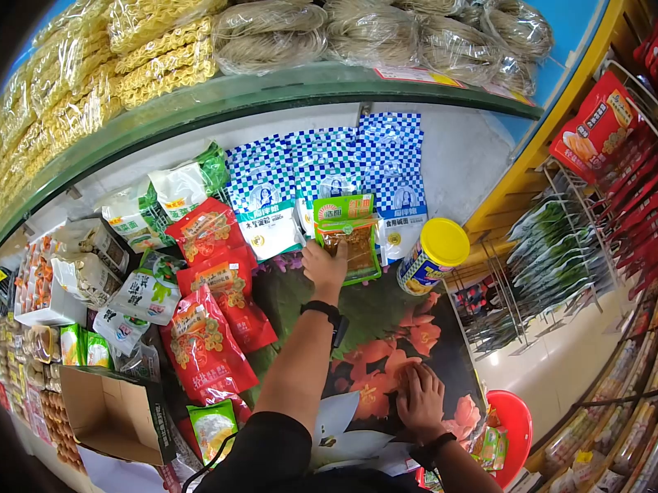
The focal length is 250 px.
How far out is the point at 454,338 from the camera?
0.533m

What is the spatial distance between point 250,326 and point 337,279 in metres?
0.215

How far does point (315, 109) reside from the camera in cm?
52.9

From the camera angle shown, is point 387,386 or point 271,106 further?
point 387,386

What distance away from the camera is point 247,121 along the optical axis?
0.513m

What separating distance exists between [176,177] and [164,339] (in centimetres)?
37.7

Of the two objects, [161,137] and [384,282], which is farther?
[384,282]

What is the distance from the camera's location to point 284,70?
17.6 cm

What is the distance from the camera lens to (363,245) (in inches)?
23.91

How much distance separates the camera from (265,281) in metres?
0.595

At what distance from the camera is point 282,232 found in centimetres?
58.9

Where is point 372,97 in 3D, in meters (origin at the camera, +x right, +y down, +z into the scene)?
(0.035, -0.132, 0.193)

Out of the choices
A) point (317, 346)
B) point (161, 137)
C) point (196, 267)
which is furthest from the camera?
point (196, 267)

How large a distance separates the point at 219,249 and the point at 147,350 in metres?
0.296

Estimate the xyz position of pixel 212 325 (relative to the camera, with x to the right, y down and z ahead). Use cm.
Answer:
(-25.2, 16.6, 48.1)

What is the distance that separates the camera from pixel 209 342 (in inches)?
18.09

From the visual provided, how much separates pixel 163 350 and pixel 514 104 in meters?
0.806

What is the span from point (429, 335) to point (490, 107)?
497 millimetres

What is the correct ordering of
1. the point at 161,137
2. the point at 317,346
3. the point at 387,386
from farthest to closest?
1. the point at 387,386
2. the point at 317,346
3. the point at 161,137

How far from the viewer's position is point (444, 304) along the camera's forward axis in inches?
22.67

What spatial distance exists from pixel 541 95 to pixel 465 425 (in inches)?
26.68

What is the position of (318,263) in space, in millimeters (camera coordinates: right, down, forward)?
(-22, 37, 536)

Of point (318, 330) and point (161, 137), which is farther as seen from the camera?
point (318, 330)
